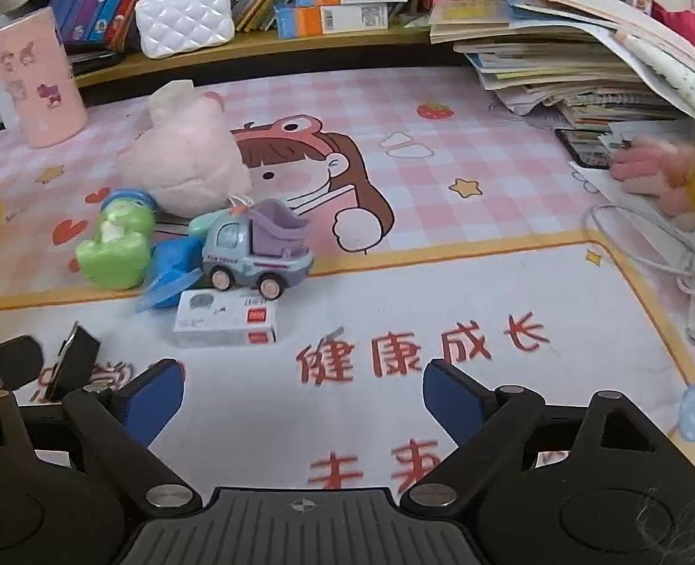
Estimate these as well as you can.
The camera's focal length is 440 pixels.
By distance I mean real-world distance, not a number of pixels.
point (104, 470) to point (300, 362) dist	17 cm
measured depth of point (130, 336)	24 cm
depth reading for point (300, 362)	23 cm
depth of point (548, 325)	24 cm
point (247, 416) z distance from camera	20 cm
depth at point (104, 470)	6 cm
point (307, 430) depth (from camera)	20 cm
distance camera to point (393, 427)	20 cm
